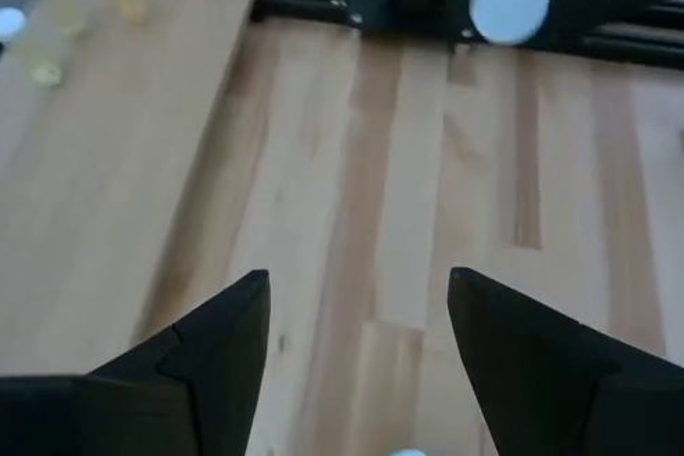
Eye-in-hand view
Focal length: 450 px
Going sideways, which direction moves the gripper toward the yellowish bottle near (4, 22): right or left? left
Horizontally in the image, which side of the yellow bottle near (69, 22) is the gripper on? right
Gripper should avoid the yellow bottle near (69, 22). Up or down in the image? down
